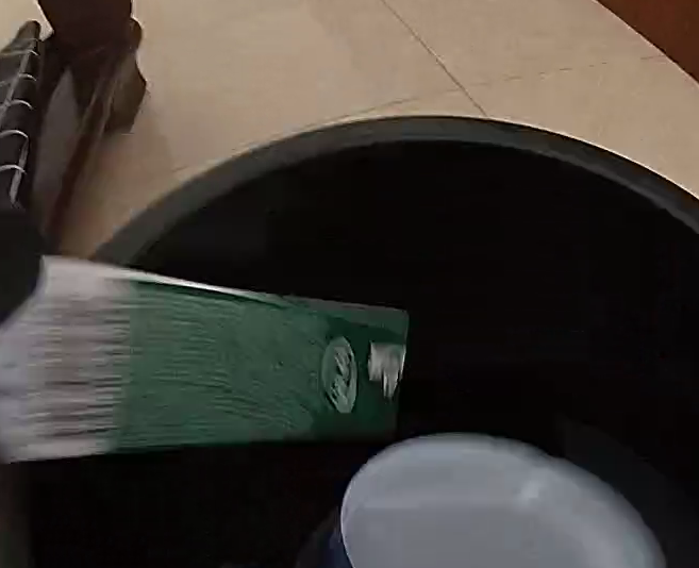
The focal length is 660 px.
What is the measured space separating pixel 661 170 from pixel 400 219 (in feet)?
1.379

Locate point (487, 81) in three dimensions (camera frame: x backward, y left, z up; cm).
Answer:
(-67.4, -13.8, 22.1)

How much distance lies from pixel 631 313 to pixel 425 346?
97 millimetres

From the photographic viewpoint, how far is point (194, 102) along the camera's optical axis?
70.0 centimetres

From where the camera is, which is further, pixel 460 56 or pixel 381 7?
pixel 381 7

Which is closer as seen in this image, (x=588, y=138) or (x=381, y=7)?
(x=588, y=138)

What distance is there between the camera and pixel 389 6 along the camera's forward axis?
0.806 metres

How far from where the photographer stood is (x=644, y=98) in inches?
25.34

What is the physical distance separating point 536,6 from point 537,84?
7.93 inches

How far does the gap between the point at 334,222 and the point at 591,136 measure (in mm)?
444

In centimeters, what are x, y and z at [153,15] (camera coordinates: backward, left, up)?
(-87.6, 30.7, 39.0)

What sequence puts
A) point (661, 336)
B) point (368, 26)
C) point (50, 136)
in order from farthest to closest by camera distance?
point (368, 26) → point (50, 136) → point (661, 336)

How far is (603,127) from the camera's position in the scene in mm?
611

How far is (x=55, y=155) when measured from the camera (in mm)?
514

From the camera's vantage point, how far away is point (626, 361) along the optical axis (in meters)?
0.246

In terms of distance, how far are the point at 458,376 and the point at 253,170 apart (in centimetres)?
14.2

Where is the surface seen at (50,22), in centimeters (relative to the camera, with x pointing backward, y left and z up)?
(-58.7, 32.3, 26.9)

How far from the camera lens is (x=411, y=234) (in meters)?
0.256

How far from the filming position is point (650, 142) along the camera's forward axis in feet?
1.944

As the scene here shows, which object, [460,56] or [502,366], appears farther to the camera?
[460,56]

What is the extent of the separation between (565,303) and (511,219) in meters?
0.044

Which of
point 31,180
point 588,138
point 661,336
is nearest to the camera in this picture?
point 661,336

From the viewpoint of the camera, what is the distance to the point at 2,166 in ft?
1.528
